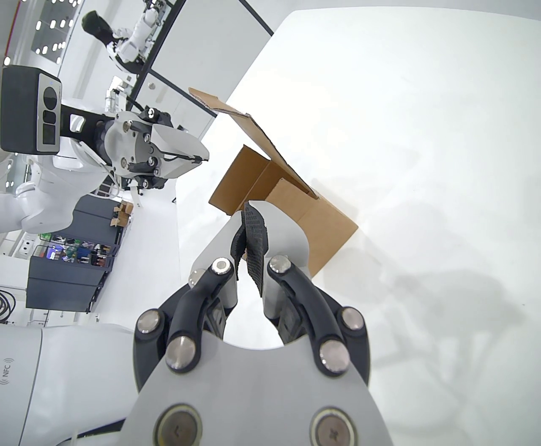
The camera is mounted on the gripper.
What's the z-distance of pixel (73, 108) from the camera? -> 21.9 centimetres
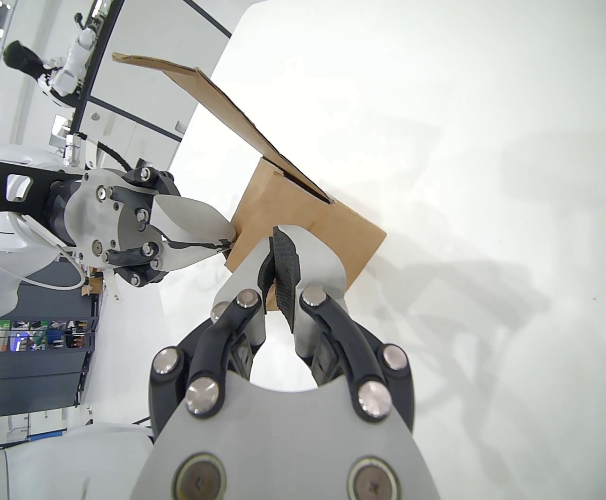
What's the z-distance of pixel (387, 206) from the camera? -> 17.8 centimetres
